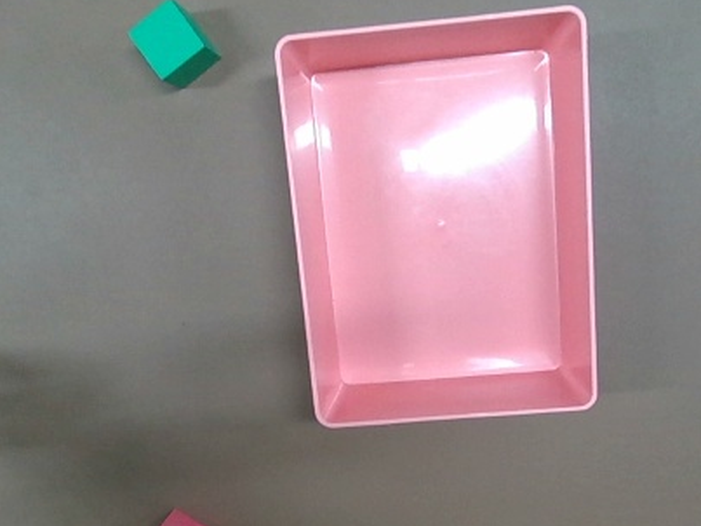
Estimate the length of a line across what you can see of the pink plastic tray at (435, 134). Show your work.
Actual size ≈ 32.7 cm
Opposite edges: (428, 21), (468, 416)
Size in the image = √((468 − 428)² + (416 − 21)²) = 397 px
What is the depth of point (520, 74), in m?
0.608
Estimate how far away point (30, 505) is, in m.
0.729
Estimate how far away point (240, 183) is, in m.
0.643
